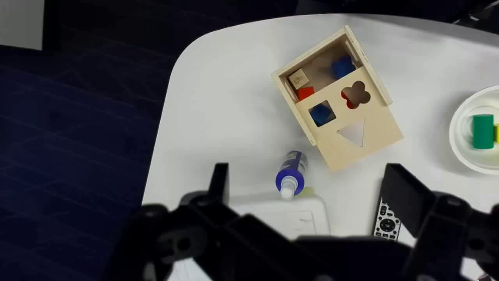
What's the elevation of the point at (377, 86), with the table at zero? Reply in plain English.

Its height is 13.5 centimetres.

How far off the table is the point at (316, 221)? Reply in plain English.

Its height is 13.1 centimetres.

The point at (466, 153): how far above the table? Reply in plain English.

Its height is 3.4 centimetres.

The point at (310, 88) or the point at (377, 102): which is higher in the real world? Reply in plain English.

It's the point at (377, 102).

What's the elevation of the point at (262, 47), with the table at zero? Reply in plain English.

It's 0.0 centimetres up.

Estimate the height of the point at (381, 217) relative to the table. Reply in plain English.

Its height is 2.3 centimetres.

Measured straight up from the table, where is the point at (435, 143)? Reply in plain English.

Its height is 0.0 centimetres.

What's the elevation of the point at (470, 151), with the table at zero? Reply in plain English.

It's 2.2 centimetres up.

